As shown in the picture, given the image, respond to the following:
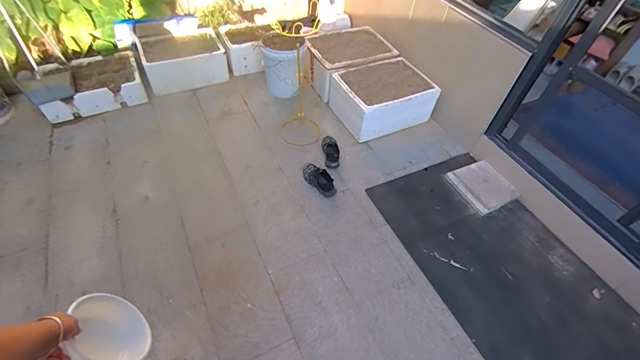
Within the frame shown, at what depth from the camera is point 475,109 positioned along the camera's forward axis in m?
2.096

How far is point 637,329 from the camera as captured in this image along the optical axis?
1.499m

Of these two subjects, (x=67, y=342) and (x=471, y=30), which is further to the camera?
(x=471, y=30)

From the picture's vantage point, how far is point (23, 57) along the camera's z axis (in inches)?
80.45

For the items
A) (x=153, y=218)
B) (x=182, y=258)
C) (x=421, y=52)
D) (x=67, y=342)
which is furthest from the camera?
(x=421, y=52)

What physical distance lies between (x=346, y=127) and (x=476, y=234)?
1055mm

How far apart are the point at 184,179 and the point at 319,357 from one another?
3.904 feet

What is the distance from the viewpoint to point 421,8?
7.131 feet

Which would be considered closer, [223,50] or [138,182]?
[138,182]

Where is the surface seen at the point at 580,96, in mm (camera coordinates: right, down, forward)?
(1834, -587, 2276)

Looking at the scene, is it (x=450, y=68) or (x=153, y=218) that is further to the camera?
(x=450, y=68)

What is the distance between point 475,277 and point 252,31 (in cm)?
229.7

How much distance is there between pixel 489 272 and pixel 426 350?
20.69 inches

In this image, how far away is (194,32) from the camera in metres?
2.522

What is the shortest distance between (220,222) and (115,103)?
115.4 cm

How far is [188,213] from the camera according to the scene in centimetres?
170.6

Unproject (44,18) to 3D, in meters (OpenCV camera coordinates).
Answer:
(-1.789, -1.052, 2.099)

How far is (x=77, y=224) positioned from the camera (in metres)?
1.587

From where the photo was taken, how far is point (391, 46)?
7.911 feet

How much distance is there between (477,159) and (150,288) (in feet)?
6.440

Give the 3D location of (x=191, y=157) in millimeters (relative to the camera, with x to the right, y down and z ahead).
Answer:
(-782, -137, 1967)

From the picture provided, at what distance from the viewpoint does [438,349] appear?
1.365 m

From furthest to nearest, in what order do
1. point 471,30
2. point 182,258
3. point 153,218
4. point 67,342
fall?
point 471,30, point 153,218, point 182,258, point 67,342
